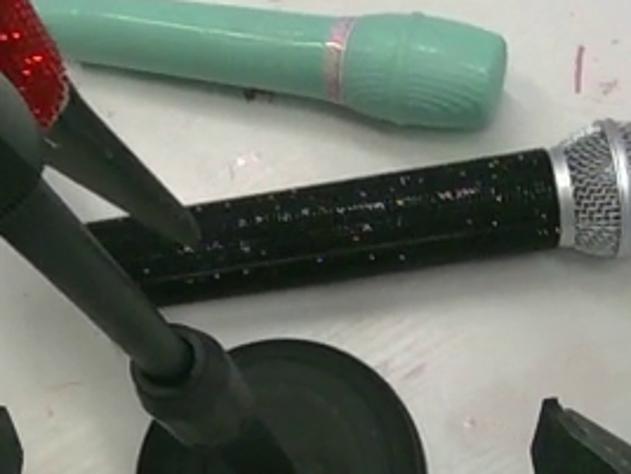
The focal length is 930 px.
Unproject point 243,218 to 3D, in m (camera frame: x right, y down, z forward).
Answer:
(-0.028, -0.007, 0.357)

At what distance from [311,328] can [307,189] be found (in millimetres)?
56

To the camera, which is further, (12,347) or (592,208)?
(12,347)

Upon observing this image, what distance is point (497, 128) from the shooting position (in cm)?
39.9

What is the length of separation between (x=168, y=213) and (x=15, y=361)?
0.178 metres

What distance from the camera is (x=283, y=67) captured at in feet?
1.291

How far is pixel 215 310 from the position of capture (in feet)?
1.248

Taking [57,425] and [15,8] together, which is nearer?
[15,8]

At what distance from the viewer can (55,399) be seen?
1.229 ft

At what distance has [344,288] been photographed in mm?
377

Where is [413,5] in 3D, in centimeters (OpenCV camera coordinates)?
(4.5, -10.5, 43.4)

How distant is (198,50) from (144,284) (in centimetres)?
11.0

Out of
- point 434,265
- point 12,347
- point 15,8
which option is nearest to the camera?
point 15,8

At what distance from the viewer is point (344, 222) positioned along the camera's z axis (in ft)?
1.145

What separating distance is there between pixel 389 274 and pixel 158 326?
0.624ft

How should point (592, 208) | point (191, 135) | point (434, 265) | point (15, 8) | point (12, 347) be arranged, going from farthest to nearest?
point (191, 135) → point (12, 347) → point (434, 265) → point (592, 208) → point (15, 8)

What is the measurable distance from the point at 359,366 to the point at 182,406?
0.145m

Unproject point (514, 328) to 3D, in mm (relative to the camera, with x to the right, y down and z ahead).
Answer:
(77, 36, 359)

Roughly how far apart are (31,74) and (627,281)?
0.241 m

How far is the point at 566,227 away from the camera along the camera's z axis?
33.8 cm

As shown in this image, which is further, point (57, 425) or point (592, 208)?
point (57, 425)

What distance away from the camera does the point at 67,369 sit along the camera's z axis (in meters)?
0.380

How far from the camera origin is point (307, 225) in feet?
1.152
